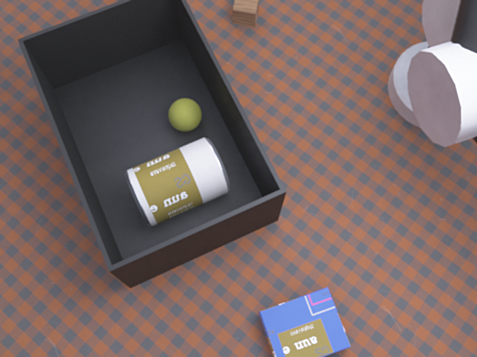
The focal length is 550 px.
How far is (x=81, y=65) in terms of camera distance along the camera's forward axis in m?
0.728

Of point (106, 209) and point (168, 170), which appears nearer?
point (168, 170)

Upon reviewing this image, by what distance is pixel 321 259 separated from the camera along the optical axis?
2.223 ft

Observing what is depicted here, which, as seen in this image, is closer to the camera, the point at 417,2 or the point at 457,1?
the point at 457,1

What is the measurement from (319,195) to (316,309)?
148 millimetres

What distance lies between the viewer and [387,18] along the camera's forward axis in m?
0.794

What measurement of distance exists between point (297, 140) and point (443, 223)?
213 millimetres

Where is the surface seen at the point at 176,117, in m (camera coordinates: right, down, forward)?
(-0.079, -0.077, 0.697)

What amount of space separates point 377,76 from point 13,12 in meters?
0.529

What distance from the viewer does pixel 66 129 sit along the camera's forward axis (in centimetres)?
68.8

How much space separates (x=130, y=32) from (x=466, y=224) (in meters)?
0.497

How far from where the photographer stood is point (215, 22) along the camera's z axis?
0.790 metres

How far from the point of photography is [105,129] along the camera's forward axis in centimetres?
73.0

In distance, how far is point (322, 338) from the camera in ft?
2.035

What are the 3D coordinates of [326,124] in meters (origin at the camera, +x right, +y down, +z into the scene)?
(0.119, -0.073, 0.738)

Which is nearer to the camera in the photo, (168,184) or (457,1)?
(457,1)

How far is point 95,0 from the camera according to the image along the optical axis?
0.801 metres
